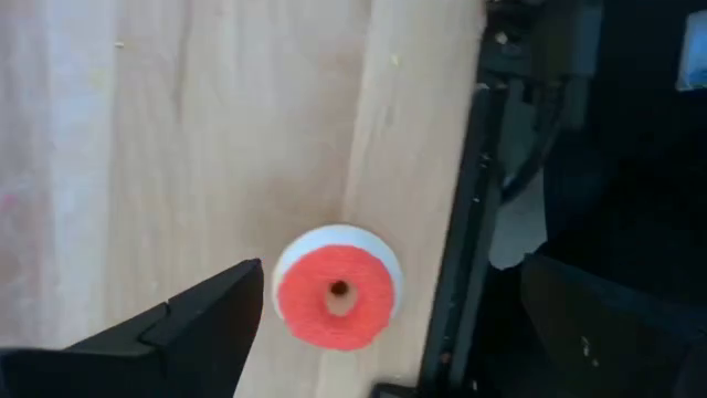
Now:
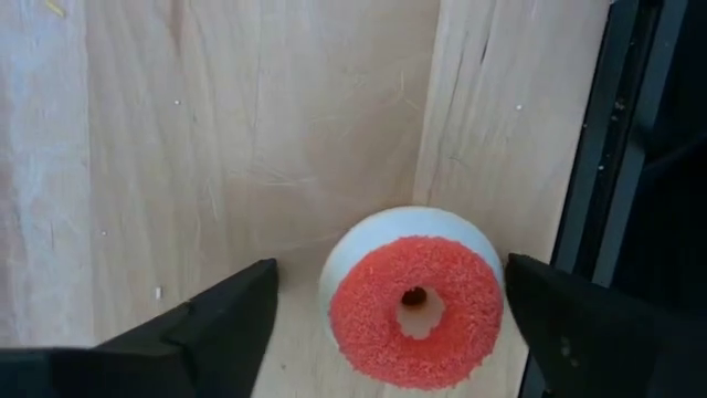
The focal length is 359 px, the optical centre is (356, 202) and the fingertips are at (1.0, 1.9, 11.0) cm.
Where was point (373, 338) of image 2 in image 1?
[307, 315]
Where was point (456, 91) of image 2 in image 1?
[372, 146]
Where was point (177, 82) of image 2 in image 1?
[178, 135]
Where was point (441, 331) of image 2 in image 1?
[354, 310]
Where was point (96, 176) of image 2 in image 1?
[114, 198]
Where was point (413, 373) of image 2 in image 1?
[334, 338]
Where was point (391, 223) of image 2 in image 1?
[322, 236]
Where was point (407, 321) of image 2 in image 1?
[333, 303]
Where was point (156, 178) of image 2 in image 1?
[158, 201]
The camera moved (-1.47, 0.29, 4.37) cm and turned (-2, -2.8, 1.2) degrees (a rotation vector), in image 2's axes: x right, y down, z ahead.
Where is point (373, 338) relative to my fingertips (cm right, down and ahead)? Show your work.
Same point in image 1: (307, 315)
Lens distortion: small
Without the rotation = (307, 315) rotated by (2, 2.8, -1.2) degrees = (327, 302)
Parallax in x = 327 - 373 = -46 px
Pixels from centre = 327 - 356 = -29 px
Depth = (focal length · move right - pixels from centre · move ahead) / parallax = (359 · (-1.47) - (-29) · 4.37) / (-46) = (-527.73 - (-126.73)) / (-46) = -401 / (-46) = 8.7 cm
Right of the camera = (x - centre x) · depth / focal length = (373 - 356) · 8.7 / 359 = 0.4 cm
Down from the camera = (y - centre y) · depth / focal length = (338 - 202) · 8.7 / 359 = 3.3 cm
Offset = (right, down, depth) - fingertips = (0.4, 3.3, 8.7) - (1.0, 1.9, 11.0) = (-0.6, 1.4, -2.3) cm
Between the fingers? maybe
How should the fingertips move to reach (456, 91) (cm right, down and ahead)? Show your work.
Same point in image 1: (372, 146)
Lens distortion: small
Without the rotation = (372, 146) rotated by (2, 2.8, -1.2) degrees = (388, 132)
Parallax in x = 388 - 456 = -68 px
Pixels from centre = 388 - 356 = 32 px
Depth = (focal length · move right - pixels from centre · move ahead) / parallax = (359 · (-1.47) - 32 · 4.37) / (-68) = (-527.73 - 139.84) / (-68) = -667.57 / (-68) = 9.8 cm
Right of the camera = (x - centre x) · depth / focal length = (456 - 356) · 9.8 / 359 = 2.7 cm
Down from the camera = (y - centre y) · depth / focal length = (91 - 202) · 9.8 / 359 = -3.0 cm
Offset = (right, down, depth) - fingertips = (2.7, -3.0, 9.8) - (1.0, 1.9, 11.0) = (1.7, -4.9, -1.2) cm
Between the fingers? no
